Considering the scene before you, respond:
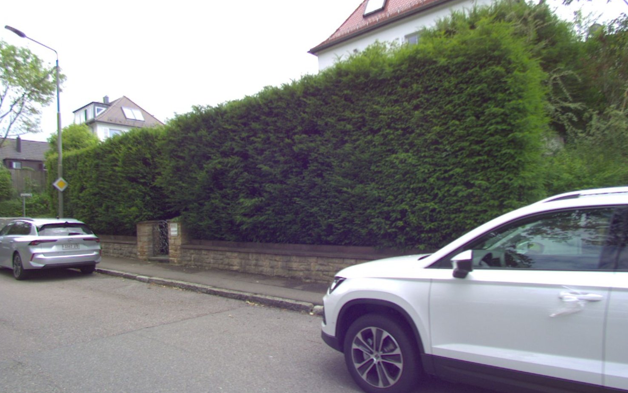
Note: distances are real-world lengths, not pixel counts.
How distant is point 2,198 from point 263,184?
30.1 metres

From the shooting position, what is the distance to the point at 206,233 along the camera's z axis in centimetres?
1047

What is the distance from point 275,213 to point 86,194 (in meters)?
9.15

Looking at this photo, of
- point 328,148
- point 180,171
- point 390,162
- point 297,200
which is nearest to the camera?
point 390,162

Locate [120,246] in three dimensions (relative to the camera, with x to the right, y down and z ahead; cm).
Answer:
(-625, 158, 1345)

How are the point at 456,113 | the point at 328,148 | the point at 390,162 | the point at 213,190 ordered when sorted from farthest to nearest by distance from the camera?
the point at 213,190 > the point at 328,148 > the point at 390,162 > the point at 456,113

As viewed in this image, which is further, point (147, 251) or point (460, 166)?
point (147, 251)

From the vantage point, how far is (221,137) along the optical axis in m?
10.2

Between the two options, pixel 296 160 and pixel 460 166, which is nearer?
pixel 460 166

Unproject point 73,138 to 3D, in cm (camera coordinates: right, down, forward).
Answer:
(-1862, -433, 3226)

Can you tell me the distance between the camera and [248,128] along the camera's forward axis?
9.61 metres

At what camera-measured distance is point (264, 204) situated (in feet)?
30.7

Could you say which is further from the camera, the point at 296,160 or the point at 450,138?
the point at 296,160

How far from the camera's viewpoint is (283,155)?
8.88m

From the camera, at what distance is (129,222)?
1276 centimetres

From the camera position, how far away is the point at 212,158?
1126cm

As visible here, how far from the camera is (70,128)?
3352cm

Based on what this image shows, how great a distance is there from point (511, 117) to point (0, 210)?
3516cm

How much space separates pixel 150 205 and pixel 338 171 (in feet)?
23.6

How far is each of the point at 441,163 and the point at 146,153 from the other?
29.7ft

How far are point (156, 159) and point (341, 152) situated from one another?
20.2 ft

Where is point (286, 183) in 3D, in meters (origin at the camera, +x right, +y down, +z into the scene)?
(-0.56, -0.25, 8.57)

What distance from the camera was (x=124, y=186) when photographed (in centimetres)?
1268
